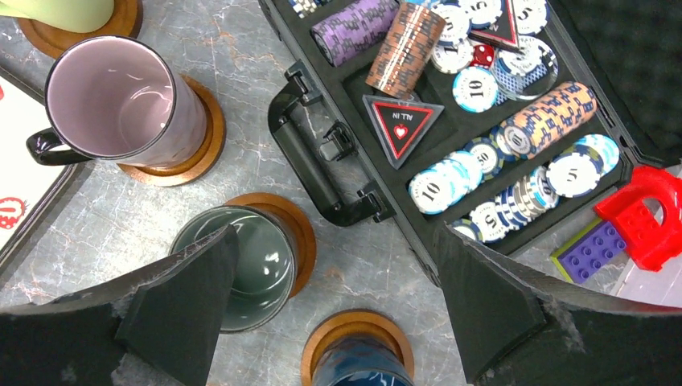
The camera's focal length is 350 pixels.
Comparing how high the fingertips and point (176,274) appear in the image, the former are higher.
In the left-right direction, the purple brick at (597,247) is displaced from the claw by 25.8 cm right.
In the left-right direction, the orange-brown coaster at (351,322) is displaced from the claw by 1.4 cm right.
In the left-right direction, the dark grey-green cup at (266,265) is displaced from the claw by 6.7 cm left.
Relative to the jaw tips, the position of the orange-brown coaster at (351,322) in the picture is lower.
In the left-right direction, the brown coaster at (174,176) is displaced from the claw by 15.3 cm left.
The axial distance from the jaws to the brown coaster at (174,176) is 13.6 cm.
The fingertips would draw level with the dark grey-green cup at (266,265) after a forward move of 7.3 cm.
